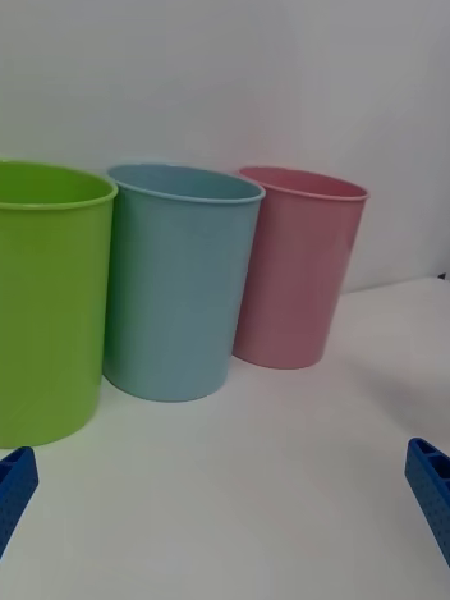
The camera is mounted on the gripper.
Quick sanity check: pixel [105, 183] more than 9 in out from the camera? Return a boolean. true
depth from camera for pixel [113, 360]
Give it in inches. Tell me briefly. The depth is 21.1 in.
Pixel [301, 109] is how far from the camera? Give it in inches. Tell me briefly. 27.0 in or so.
